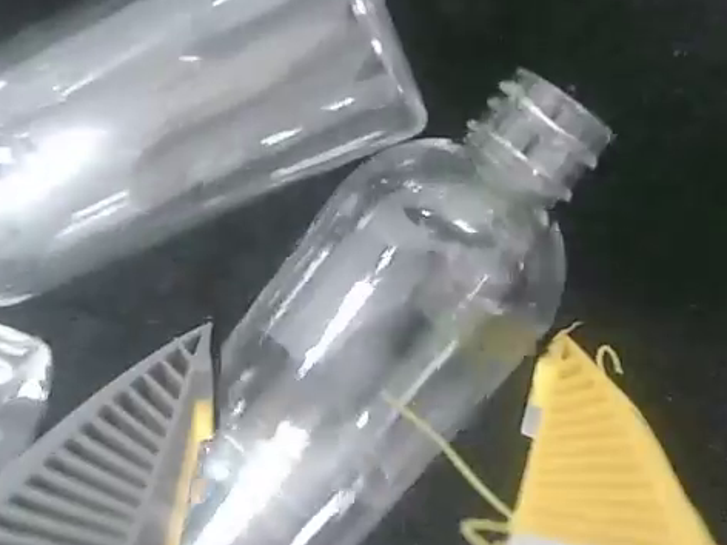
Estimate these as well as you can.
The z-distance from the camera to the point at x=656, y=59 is 13.9cm.
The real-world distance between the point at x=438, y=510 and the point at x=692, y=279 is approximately 7.5cm.
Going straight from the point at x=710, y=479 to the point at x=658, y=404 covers 2.0cm.
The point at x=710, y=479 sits 15.9cm from the camera.
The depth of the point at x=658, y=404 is 15.6cm.
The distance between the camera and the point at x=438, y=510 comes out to 16.8cm.
